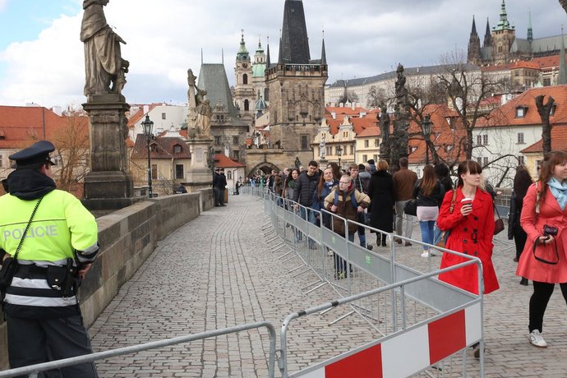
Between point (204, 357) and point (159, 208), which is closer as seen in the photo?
point (204, 357)

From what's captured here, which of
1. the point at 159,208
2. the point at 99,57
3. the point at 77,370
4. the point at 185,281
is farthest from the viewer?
the point at 159,208

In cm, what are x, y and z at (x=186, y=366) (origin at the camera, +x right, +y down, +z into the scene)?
(-85, 156, 622)

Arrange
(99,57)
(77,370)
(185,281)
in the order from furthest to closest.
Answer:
1. (99,57)
2. (185,281)
3. (77,370)

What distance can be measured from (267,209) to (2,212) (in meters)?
21.3

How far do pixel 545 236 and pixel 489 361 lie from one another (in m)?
1.24

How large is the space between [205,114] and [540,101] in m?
17.9

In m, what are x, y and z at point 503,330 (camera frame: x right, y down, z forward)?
(2.33, 1.50, 7.51)

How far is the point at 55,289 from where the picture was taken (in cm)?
422

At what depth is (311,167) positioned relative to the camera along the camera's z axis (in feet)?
49.0

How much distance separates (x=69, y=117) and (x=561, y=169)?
57899 millimetres

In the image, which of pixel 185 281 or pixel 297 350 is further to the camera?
pixel 185 281

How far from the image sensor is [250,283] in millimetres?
11096

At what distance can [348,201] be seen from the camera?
38.3 feet

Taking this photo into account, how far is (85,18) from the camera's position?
44.9ft

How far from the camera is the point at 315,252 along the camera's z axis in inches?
473

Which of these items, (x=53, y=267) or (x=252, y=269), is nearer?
(x=53, y=267)

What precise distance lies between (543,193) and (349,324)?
8.47ft

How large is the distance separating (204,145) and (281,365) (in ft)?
112

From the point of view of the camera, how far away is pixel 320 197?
13.6m

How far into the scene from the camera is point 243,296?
9.91 metres

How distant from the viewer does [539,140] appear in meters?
58.0

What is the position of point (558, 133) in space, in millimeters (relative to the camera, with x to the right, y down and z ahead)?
(19793, -3992, 51142)
